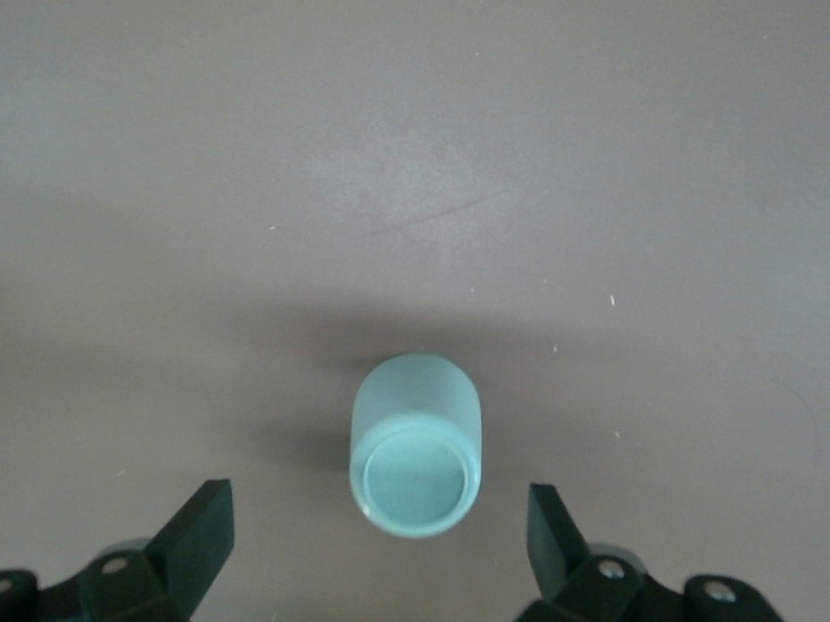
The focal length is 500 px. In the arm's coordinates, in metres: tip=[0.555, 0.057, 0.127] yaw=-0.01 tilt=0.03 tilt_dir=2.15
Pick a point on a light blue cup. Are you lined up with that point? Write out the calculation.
Light blue cup: at (416, 420)
Spot straight below the gripper: (393, 445)
Gap right in the image ≈ 0.010 m
Gap up in the image ≈ 0.010 m
Image right, in the arm's axes = (cos(yaw), sin(yaw)) = (cos(-0.01), sin(-0.01)) = (1.000, -0.010)
Image up, in the arm's axes = (-sin(yaw), cos(yaw)) = (0.010, 1.000)
Move = gap right * image right + gap up * image up = 0.010 * (1.000, -0.010) + 0.010 * (0.010, 1.000) = (0.010, 0.010) m
New position = tip + move = (0.555, 0.057) + (0.010, 0.010) = (0.565, 0.067) m
Distance to move = sqrt(0.010^2 + 0.010^2) = 0.014 m
Lined up (within 0.02 m)? 0.014 < 0.02, so yes
